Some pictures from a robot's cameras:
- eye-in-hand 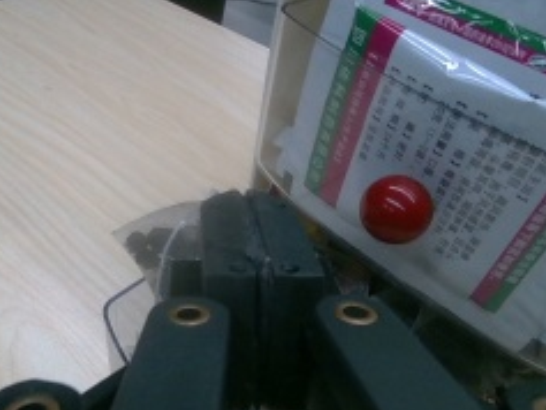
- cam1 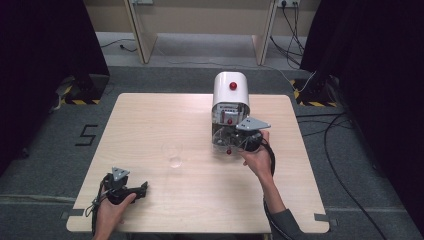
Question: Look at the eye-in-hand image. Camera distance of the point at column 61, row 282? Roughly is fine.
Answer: 26 cm.

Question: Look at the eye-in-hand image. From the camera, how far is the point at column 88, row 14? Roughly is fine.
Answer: 49 cm.

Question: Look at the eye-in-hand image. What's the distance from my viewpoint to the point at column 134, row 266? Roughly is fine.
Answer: 28 cm.

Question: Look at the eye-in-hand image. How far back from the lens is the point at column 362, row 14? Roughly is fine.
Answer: 13 cm.

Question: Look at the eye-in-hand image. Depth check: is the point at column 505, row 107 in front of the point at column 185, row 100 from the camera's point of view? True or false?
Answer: True.

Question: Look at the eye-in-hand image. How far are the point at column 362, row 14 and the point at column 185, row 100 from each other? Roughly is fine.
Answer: 30 cm.

